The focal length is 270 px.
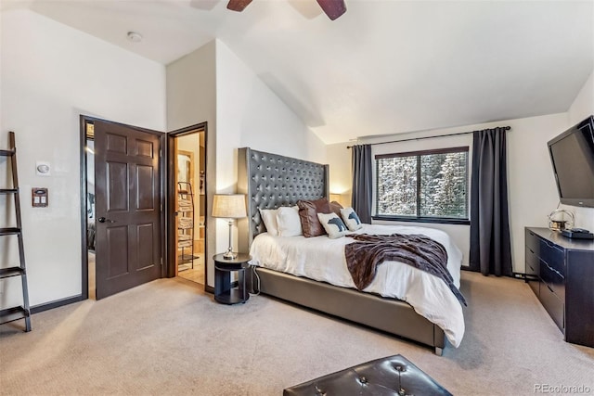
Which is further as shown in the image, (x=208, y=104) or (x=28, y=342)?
(x=208, y=104)

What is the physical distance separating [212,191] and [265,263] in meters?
1.16

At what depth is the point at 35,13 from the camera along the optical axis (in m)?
2.85

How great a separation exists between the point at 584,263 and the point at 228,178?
12.0 feet

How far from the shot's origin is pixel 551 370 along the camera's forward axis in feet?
6.35

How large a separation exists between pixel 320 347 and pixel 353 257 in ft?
2.77

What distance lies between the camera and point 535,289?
3.27 metres

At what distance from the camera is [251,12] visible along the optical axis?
2.92 metres

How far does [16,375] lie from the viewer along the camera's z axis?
1863 millimetres

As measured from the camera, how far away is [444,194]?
4.72 meters

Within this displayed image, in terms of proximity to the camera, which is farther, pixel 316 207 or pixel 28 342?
pixel 316 207

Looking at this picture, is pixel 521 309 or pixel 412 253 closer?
pixel 412 253

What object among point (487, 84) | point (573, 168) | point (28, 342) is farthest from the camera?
point (487, 84)

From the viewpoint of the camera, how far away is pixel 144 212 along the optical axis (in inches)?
148

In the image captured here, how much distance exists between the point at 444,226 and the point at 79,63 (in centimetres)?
573

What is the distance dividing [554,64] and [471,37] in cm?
109

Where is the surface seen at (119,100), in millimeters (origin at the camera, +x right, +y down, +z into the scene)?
(-2334, -1280, 3520)

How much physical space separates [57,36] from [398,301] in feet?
14.9

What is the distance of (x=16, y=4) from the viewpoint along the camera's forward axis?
2.66 meters

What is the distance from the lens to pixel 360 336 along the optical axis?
241 cm

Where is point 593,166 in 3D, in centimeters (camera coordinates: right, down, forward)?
(272, -29, 246)

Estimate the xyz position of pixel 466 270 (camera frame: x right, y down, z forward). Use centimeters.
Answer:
(278, 119, 441)

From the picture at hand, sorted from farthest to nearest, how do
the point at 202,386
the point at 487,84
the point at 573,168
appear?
the point at 487,84
the point at 573,168
the point at 202,386
